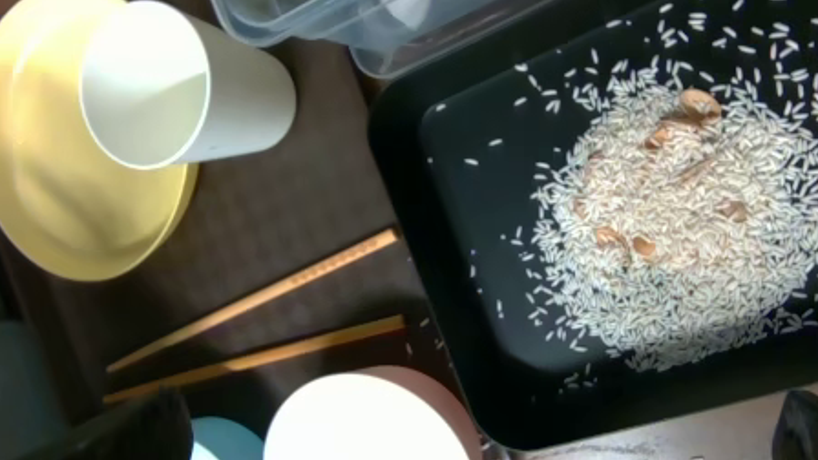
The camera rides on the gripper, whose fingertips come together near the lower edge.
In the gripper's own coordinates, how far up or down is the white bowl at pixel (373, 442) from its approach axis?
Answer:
18.4 cm down
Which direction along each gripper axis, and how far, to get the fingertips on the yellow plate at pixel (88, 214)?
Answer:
25.9 cm left, 8.6 cm down and 28.5 cm forward
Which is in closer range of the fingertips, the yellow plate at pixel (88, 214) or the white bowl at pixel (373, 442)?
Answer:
the white bowl
